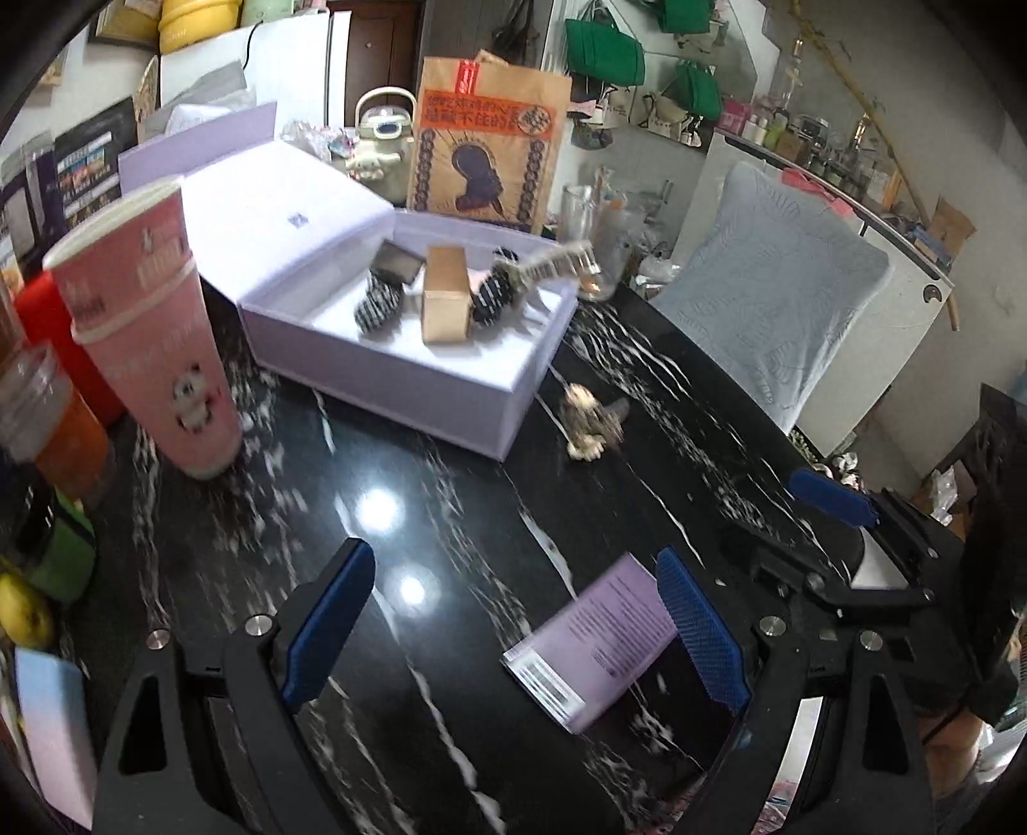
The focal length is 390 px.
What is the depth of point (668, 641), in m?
0.170
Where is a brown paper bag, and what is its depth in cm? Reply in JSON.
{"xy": [487, 138], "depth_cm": 31.9}
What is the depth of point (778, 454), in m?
0.291
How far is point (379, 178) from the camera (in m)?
0.458
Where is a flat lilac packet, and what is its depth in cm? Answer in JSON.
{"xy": [593, 638], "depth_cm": 16.9}
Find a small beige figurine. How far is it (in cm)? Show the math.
Pixel: (587, 428)
Endpoints: (580, 461), (596, 397)
Apparent size = √((596 − 580)² + (461 − 397)²) = 66 px
True size ≈ 4.3 cm
Distance = focal length × true size / apparent size = 390 × 4.3 / 66 = 25.4 cm
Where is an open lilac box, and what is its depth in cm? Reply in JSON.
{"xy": [410, 376], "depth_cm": 22.3}
